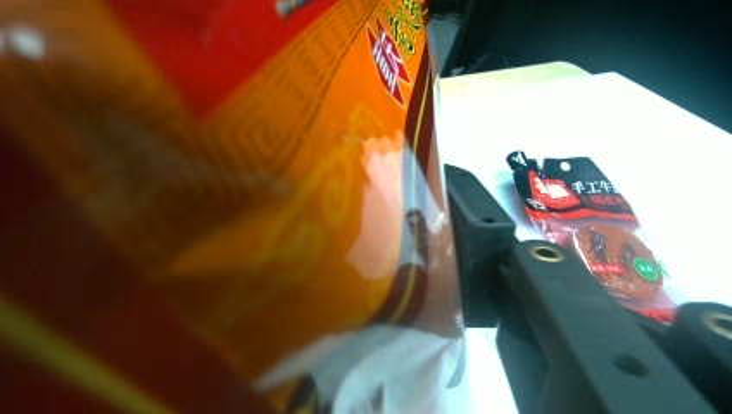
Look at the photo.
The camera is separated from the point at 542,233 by 10.9 inches.
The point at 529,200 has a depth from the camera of 11.5 inches.
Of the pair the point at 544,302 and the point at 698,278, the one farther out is the point at 698,278.
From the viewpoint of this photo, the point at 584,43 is 43.8 inches away.
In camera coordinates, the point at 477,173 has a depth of 13.2 inches.
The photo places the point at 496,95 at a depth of 17.8 inches.
